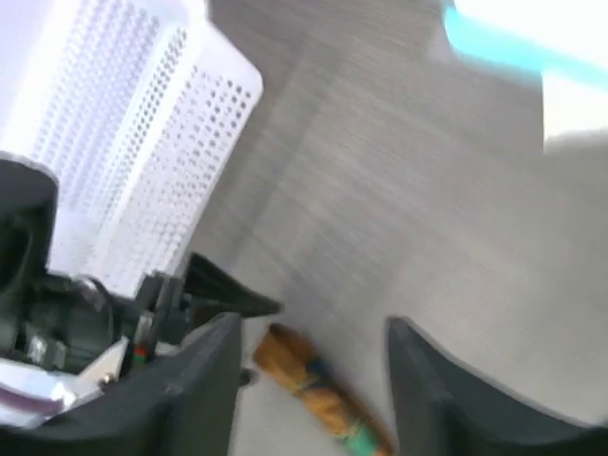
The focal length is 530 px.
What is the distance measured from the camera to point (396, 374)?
0.411 ft

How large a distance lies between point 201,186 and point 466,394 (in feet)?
1.402

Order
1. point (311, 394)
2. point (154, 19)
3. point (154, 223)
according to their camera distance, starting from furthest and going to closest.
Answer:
point (154, 19)
point (154, 223)
point (311, 394)

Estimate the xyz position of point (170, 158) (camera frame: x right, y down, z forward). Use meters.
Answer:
(-0.107, -0.056, 0.432)

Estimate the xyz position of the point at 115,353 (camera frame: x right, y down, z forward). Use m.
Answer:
(-0.102, 0.068, 0.282)

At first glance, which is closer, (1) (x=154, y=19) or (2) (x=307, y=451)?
(2) (x=307, y=451)

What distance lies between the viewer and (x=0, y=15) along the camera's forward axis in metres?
0.542

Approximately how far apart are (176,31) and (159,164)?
24.1 centimetres

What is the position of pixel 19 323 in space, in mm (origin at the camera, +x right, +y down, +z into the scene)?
(-163, 55, 303)

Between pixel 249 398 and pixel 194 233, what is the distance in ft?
0.571

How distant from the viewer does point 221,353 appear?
11.5 centimetres

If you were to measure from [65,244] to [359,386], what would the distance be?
1.501ft

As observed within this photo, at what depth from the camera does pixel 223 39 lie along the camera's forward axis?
42.5cm

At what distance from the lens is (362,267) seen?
0.380 meters

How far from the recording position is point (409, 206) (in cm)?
36.1

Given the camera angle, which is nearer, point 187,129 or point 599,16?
point 599,16

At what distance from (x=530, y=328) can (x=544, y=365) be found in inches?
0.84

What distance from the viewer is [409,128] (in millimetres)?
371

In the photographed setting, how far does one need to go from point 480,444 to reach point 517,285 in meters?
0.265

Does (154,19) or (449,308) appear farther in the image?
(154,19)

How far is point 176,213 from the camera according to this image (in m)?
0.487

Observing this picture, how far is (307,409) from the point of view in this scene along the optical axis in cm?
39.5

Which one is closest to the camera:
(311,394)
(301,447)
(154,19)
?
(311,394)
